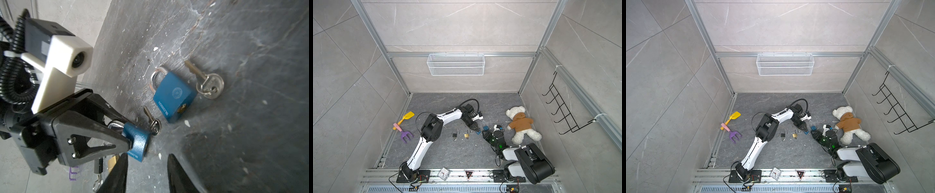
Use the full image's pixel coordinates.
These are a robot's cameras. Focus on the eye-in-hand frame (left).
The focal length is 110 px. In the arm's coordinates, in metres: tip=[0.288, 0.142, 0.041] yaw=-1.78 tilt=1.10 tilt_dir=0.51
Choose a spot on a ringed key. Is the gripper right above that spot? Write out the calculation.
Ringed key: pixel (208, 85)
Where the gripper would land: (169, 153)
Error right in the picture ≈ 0.048 m
Error up in the picture ≈ 0.056 m
Picture right, in the arm's axes = (cos(yaw), sin(yaw)) = (cos(-1.78), sin(-1.78)) = (-0.208, -0.978)
Picture up, in the arm's axes = (-sin(yaw), cos(yaw)) = (0.978, -0.208)
Move = error right × picture right + error up × picture up = 0.048 × (-0.208, -0.978) + 0.056 × (0.978, -0.208) = (0.045, -0.059) m
Target = tip + move = (0.288, 0.142) + (0.045, -0.059) = (0.333, 0.083) m
Distance to move = √(0.045² + (-0.059)²) = 0.074 m
Lined up (within 0.02 m)? 0.074 ≥ 0.02, so no
